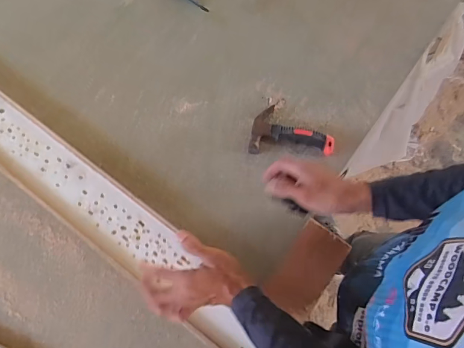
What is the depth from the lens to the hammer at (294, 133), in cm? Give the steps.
Opposite edges: (250, 136), (334, 139)
Real span parallel to the image plane ≈ 16.1 cm
Apparent span = √((334 − 250)² + (139 − 136)²) = 84 px
Focal length ≈ 370 px
Depth = focal length × real span / apparent span = 370 × 16.1 / 84 = 70.9 cm
